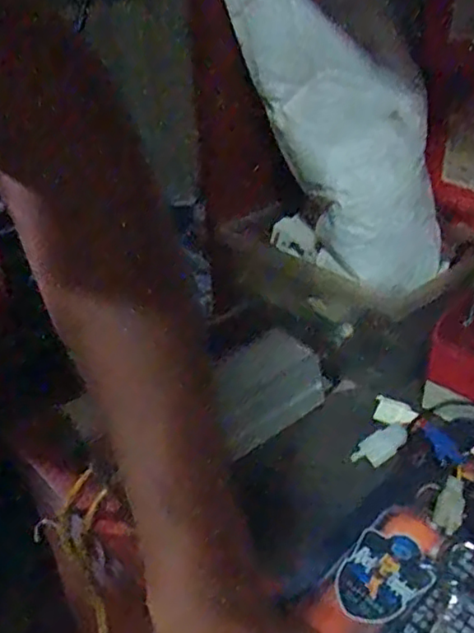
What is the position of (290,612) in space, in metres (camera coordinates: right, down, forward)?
(0.027, 0.149, 0.317)

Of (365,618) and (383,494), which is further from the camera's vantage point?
(383,494)

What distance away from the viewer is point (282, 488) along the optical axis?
380mm

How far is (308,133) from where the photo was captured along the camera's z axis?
0.436 m

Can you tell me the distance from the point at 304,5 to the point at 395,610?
1.253 feet

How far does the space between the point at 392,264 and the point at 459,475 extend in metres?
0.147

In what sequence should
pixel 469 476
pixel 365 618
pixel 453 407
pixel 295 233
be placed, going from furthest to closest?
pixel 295 233, pixel 453 407, pixel 469 476, pixel 365 618

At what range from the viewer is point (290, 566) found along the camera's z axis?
34.3 cm

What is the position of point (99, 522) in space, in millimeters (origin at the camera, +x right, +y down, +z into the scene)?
(-82, 124, 385)

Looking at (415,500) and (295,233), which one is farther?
(295,233)

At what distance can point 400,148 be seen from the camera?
0.429 metres

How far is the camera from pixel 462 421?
1.343ft

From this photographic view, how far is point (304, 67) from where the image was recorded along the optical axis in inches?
17.44

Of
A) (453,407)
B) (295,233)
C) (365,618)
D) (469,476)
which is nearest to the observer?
(365,618)

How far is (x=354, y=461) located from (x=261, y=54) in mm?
281

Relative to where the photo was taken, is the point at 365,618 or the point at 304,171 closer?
the point at 365,618

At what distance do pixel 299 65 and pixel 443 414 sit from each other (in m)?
0.259

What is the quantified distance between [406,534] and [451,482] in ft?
0.139

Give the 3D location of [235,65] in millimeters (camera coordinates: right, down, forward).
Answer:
(-1, -177, 452)

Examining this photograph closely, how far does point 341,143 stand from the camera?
436mm

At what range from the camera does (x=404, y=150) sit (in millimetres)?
428

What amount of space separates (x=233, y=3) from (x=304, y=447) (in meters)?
0.300

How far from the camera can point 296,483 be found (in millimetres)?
383
